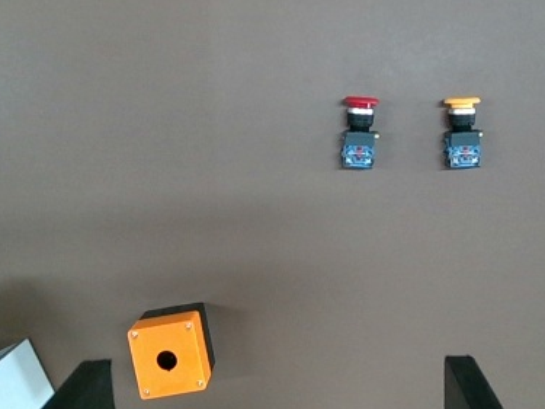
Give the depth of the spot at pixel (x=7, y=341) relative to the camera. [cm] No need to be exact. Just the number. 69
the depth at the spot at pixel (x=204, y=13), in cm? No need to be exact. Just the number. 62
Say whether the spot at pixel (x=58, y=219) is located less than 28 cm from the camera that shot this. no
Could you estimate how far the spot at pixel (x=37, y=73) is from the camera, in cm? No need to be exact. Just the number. 64
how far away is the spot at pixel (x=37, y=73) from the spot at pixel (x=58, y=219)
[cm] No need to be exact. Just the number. 17
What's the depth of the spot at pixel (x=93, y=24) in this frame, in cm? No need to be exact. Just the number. 63
